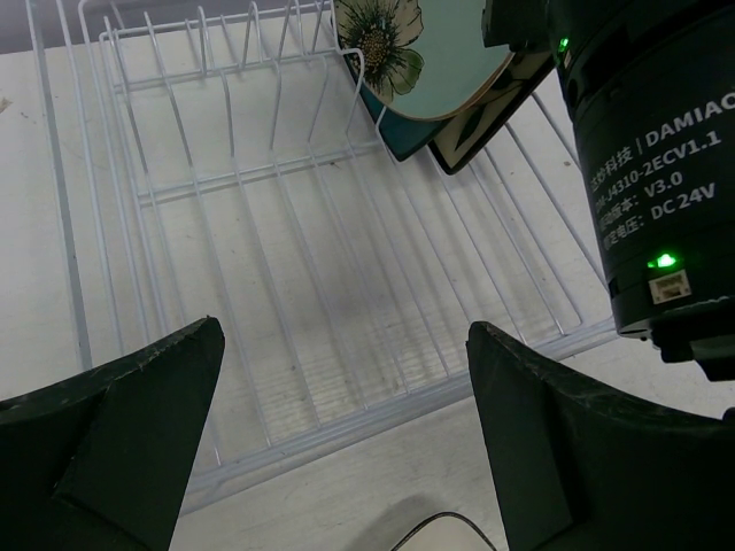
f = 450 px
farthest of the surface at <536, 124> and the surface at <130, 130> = the surface at <536, 124>
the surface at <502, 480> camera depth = 4.5 in
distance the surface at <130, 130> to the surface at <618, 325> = 14.5 in
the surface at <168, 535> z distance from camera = 4.4 in
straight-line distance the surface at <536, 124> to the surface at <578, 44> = 13.6 in
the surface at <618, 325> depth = 3.6 in
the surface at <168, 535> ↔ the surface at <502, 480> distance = 3.4 in
